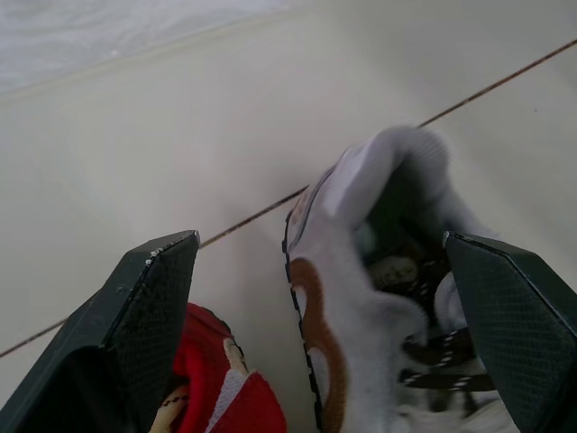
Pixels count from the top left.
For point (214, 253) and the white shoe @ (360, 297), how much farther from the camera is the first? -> Roughly 5.3 centimeters
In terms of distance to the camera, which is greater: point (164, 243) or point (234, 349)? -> Point (234, 349)
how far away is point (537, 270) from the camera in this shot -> Roughly 7.1 centimeters
